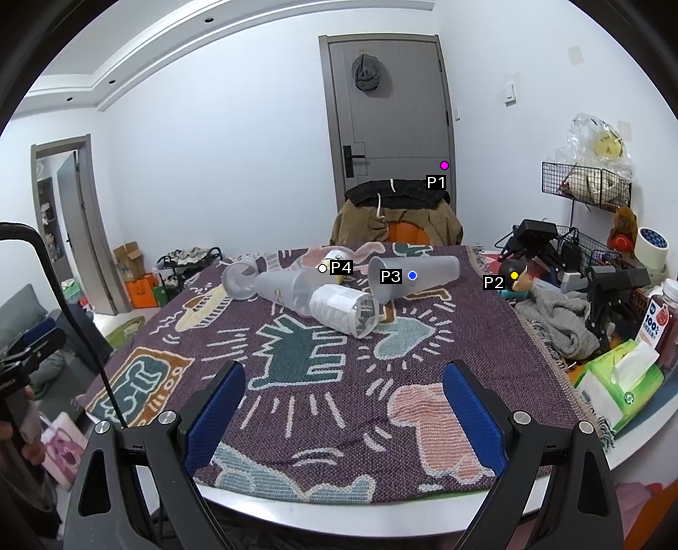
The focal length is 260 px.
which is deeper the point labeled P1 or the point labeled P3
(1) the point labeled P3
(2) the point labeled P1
(2)
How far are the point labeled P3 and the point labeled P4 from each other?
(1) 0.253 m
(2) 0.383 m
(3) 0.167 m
(3)
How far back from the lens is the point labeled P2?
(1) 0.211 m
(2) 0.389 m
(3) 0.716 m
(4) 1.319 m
(2)
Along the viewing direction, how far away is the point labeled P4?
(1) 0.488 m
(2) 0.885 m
(1)
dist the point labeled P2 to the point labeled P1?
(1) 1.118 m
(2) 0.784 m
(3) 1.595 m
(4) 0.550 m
(3)
